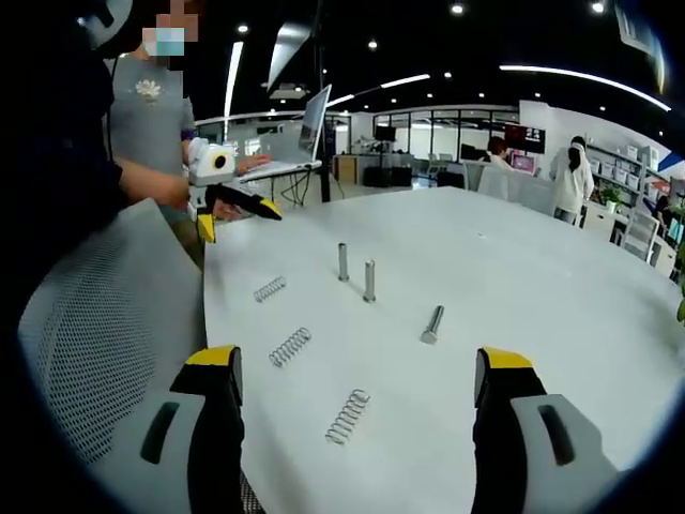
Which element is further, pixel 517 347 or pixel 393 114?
pixel 393 114

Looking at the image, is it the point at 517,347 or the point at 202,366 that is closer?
the point at 202,366

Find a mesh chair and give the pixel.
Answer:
(96, 321)

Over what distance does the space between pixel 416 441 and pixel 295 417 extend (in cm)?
9.7

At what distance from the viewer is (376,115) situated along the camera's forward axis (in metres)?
4.858

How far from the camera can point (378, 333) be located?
23.3cm

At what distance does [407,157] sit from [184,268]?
5.399m

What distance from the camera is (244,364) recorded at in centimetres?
18.9

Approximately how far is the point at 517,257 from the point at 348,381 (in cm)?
41.4

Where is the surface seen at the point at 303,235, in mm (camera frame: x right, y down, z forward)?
(-108, -40, 505)

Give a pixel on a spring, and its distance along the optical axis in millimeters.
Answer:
(346, 416), 147 millimeters

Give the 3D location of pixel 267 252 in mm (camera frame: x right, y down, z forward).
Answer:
(-166, -1, 427)

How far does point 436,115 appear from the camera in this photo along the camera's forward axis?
452.9 centimetres

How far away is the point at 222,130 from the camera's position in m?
4.432

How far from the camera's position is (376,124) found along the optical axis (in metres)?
4.870

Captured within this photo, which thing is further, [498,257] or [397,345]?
[498,257]

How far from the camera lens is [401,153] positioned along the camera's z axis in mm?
4949

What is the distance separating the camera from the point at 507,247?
0.420m

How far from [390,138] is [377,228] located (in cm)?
478.1
